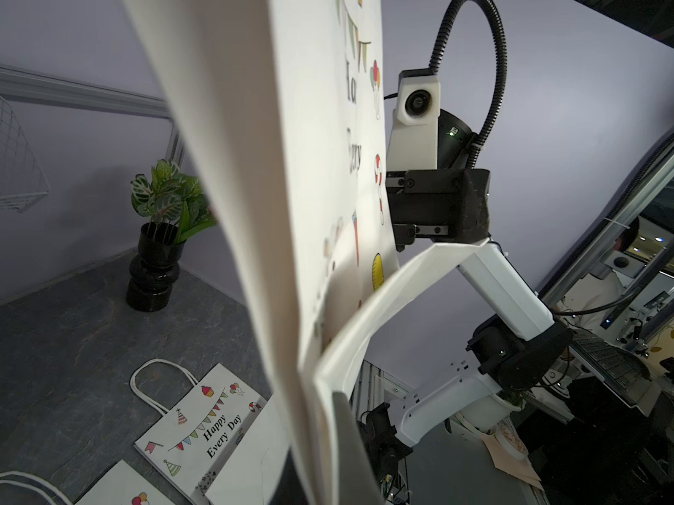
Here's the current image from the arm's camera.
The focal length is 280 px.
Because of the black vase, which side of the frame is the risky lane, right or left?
left
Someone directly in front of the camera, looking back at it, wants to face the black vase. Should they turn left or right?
right
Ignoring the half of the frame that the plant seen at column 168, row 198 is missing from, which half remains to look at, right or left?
left
